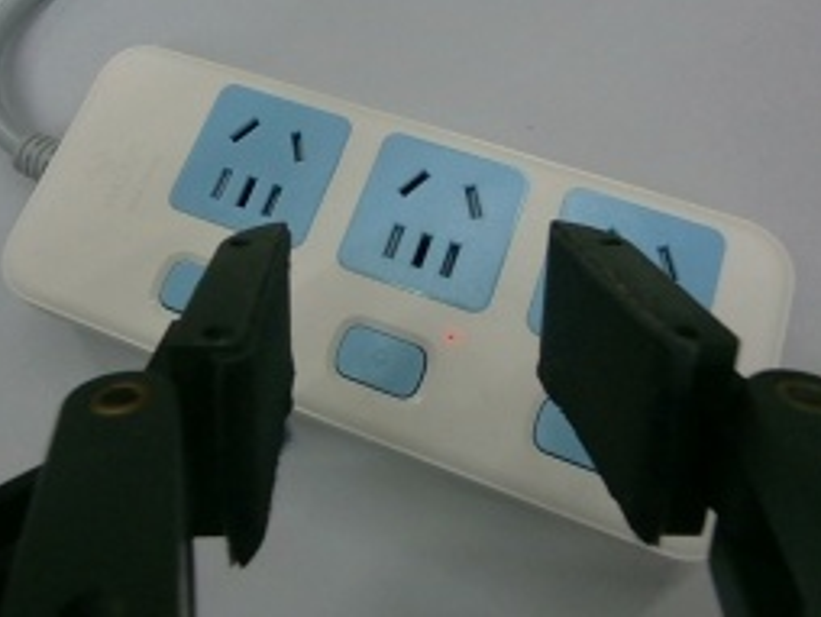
Dragging the mouse pointer from the power strip to the blue switch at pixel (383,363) in this image, which way would it move, left or right?
=> right
A horizontal scan of the image sees the blue switch before the power strip. At which edge, right or left, does the scan finish?
=> left
If the image were displayed upside down on a monitor, which of the blue switch or the power strip would a viewer see further up the screen?
=> the blue switch
